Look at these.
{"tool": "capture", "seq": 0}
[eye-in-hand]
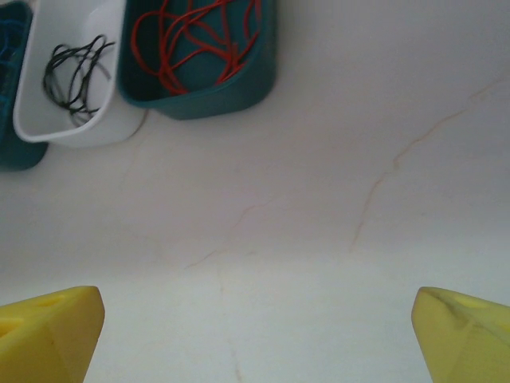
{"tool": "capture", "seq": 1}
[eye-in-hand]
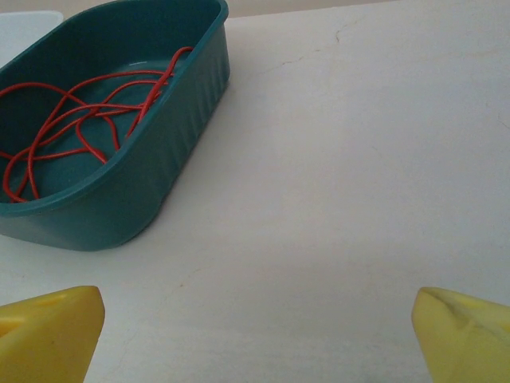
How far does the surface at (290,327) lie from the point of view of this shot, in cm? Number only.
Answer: 15.4
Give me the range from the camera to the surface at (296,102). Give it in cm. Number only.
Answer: 26.6
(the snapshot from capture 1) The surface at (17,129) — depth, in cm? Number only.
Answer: 25.1
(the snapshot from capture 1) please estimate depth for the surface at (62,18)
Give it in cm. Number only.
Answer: 31.4
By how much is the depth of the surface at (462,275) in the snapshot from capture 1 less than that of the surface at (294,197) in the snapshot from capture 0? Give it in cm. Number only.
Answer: 12.9
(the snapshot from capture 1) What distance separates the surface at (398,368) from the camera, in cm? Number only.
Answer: 13.6
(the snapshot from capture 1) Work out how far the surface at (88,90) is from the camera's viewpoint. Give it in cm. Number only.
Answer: 30.9
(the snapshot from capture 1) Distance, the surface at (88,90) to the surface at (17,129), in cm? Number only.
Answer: 8.2
